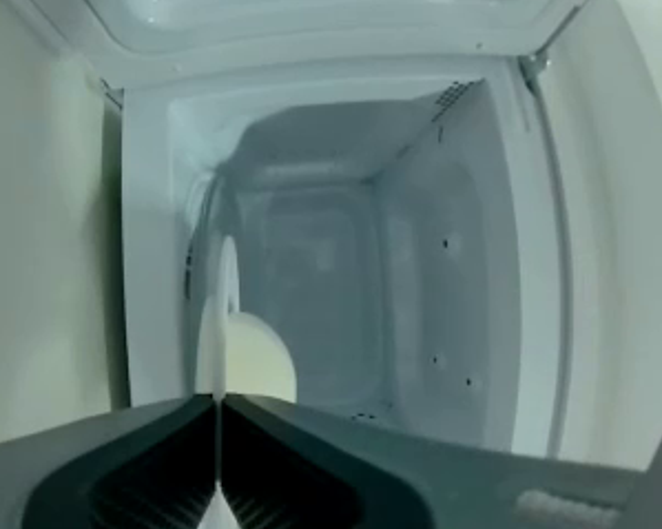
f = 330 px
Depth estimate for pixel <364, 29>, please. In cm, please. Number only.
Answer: 13.3
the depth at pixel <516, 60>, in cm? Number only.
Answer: 17.0
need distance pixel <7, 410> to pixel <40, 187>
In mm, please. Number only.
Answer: 94
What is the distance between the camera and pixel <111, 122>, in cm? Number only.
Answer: 14.8
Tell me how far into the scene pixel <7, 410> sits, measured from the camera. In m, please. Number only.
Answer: 0.083
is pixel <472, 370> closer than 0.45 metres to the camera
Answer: Yes.
